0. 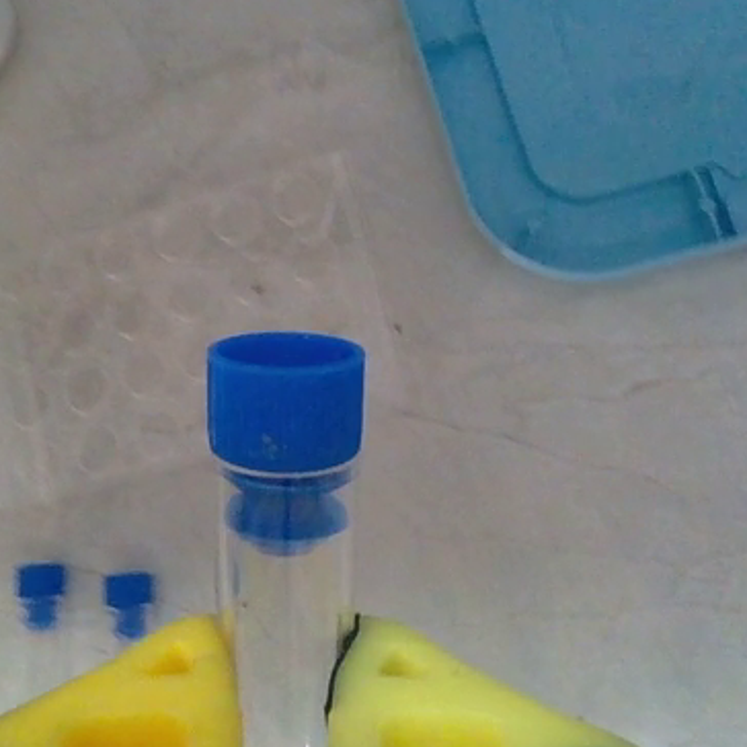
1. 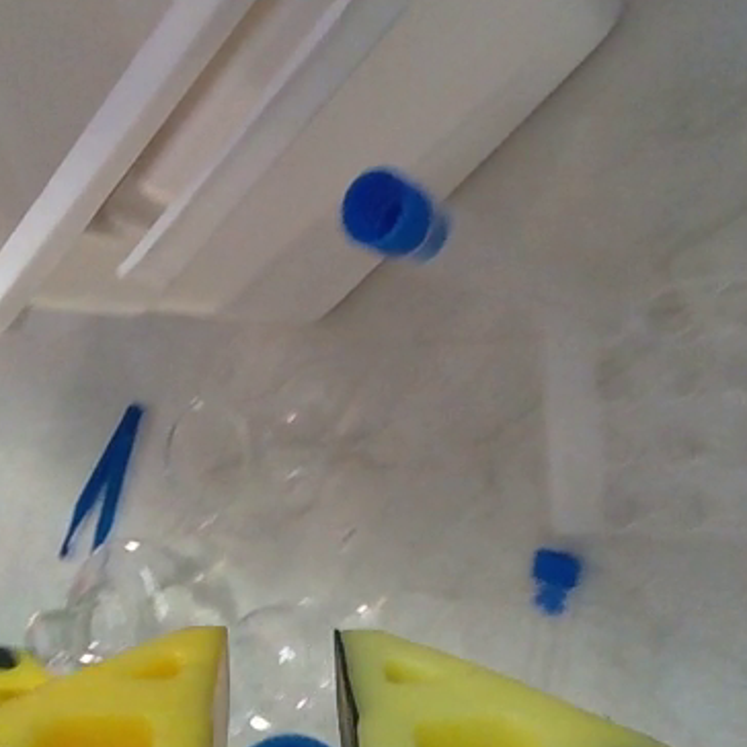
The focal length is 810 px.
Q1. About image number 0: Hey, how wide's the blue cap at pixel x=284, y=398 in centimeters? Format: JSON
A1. {"value_cm": 1.5}

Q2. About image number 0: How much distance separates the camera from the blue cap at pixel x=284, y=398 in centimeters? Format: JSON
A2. {"value_cm": 7.3}

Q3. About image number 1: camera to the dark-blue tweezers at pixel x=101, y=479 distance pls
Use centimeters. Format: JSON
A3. {"value_cm": 45.5}

